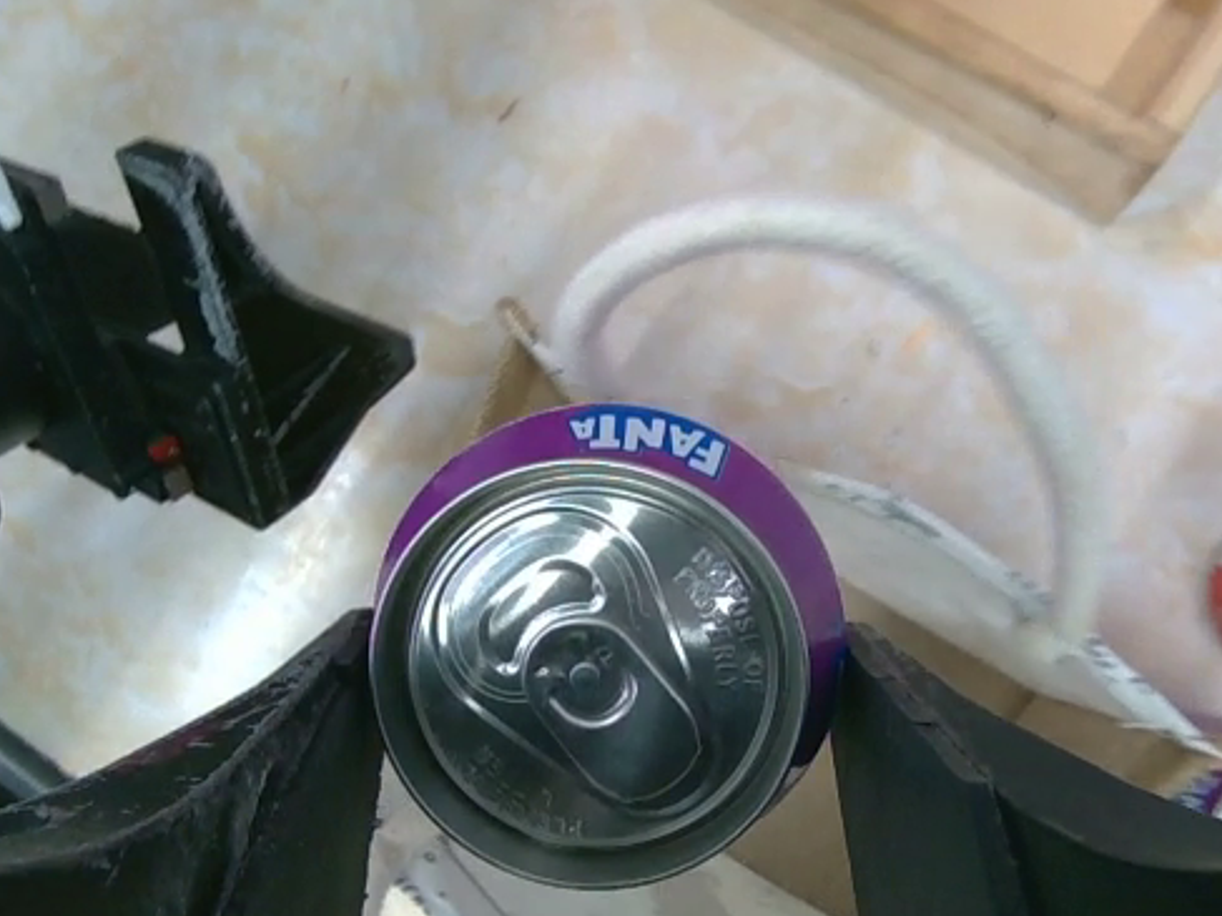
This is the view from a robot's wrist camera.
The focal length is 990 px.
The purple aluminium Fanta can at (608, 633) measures 60 millimeters across.
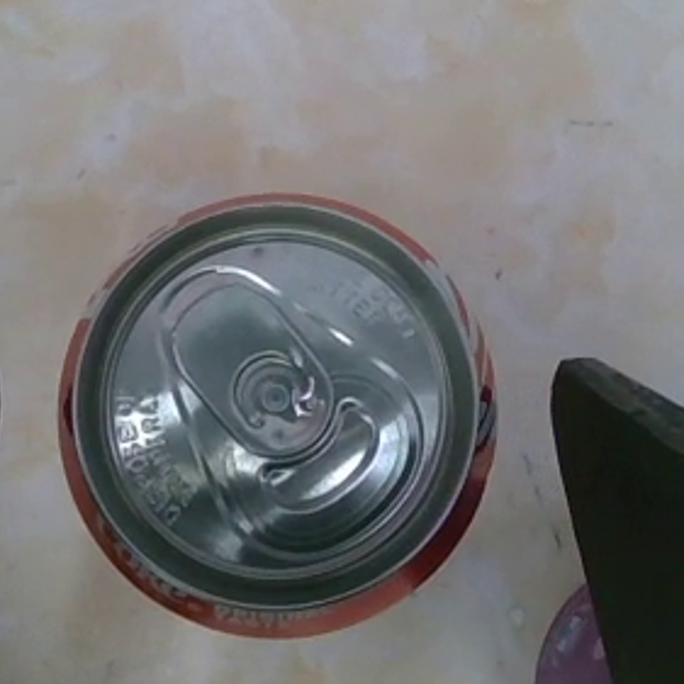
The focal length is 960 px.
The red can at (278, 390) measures 59 millimeters across.
